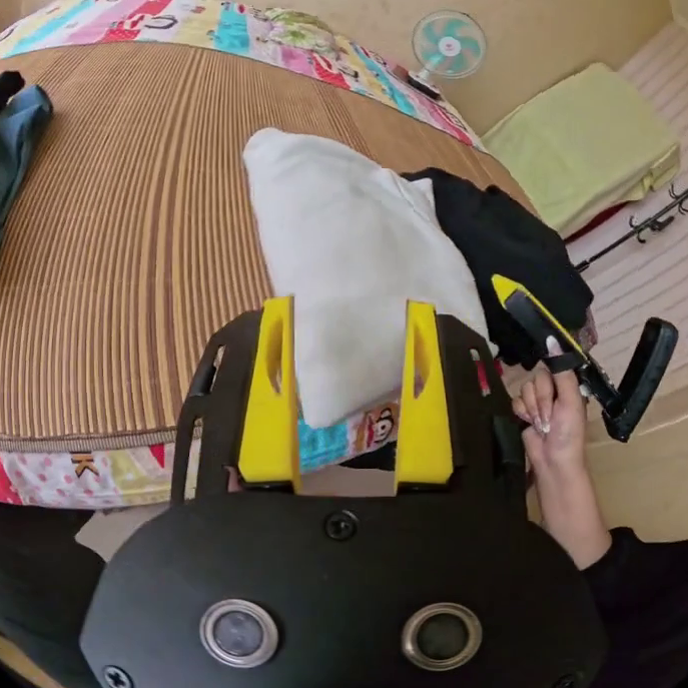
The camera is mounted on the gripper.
Query: In terms of distance to the camera, which is greater: the spot at 487,231 or the spot at 141,291? Tell me briefly.
Result: The spot at 487,231, by depth.
Query: Distance of the spot at 137,201 from the lens (cm)? Answer in a sentence.
Result: Its depth is about 23.0 cm.
Query: Looking at this photo, is the spot at 173,129 or the spot at 560,100 farther from where the picture was taken? Answer in a sentence.
Result: It would be the spot at 560,100.
Query: Which sits further from the lens, the spot at 520,155 or the spot at 170,198? Answer in a sentence.
Result: The spot at 520,155 lies farther out.
Query: Between the spot at 560,100 and the spot at 141,291, how far is it (cm)? Tell me briefly.
Result: About 239.8 cm.
